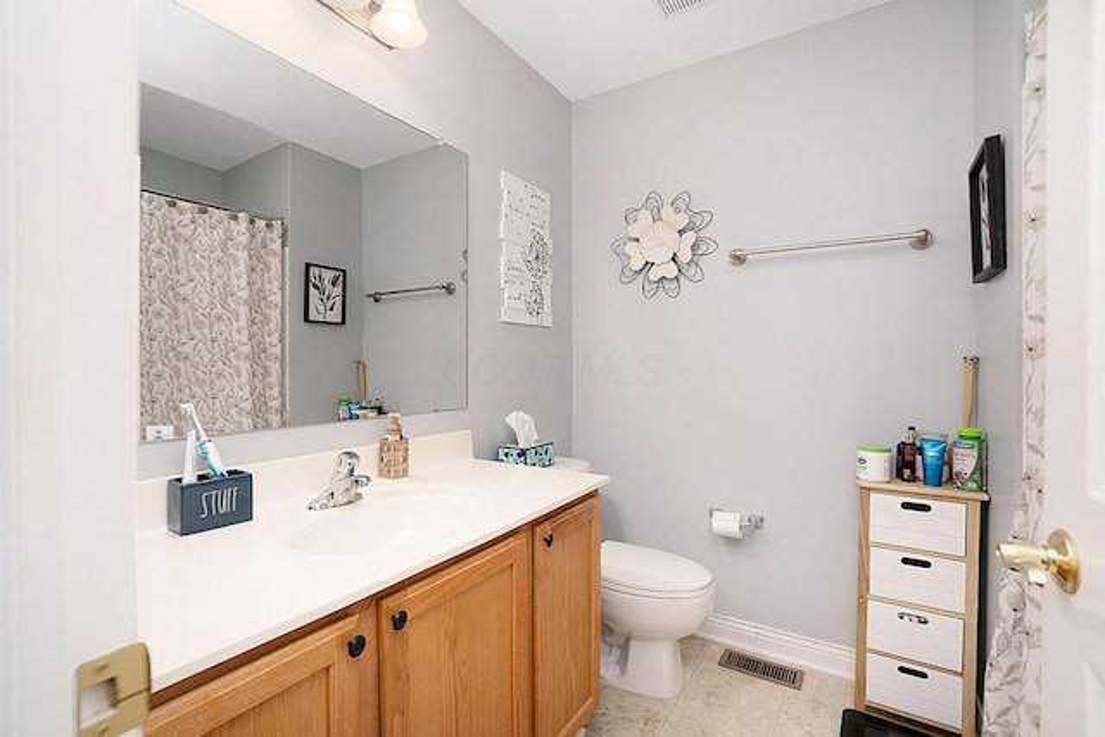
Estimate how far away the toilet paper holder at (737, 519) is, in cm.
210.5
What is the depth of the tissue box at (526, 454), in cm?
196.7
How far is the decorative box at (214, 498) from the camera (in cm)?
106.2
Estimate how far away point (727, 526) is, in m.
2.078
